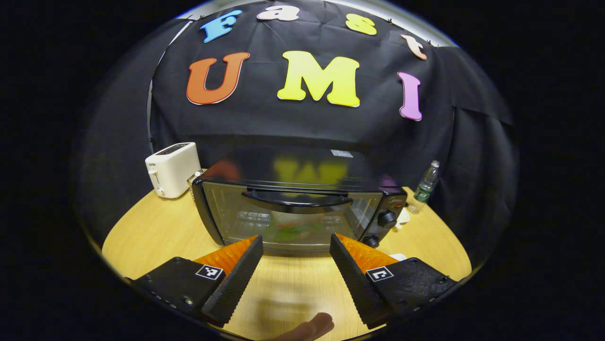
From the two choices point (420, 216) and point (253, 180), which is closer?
point (253, 180)

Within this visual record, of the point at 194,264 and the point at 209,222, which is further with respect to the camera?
the point at 209,222

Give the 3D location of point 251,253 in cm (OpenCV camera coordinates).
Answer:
(-4.2, 7.8, 10.9)

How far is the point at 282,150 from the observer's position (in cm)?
32.5

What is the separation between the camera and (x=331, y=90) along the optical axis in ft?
1.682

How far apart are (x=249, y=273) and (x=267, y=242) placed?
156 mm

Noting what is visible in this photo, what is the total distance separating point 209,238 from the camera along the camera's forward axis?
0.883 ft

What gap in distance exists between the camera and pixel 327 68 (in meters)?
0.471

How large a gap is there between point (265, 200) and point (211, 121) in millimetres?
569

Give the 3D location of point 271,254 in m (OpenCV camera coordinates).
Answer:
(-0.060, 0.188, 0.264)

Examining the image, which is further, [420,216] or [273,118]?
[273,118]

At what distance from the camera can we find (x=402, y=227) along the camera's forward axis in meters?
0.340

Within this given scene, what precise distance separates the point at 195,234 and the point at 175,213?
124 mm

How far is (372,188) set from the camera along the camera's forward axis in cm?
18.6

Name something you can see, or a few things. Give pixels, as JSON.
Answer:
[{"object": "pale wooden tabletop", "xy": [156, 232]}]

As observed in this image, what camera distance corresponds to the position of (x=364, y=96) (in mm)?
523

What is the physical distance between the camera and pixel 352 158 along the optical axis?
0.301m

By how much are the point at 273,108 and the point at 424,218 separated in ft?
2.366
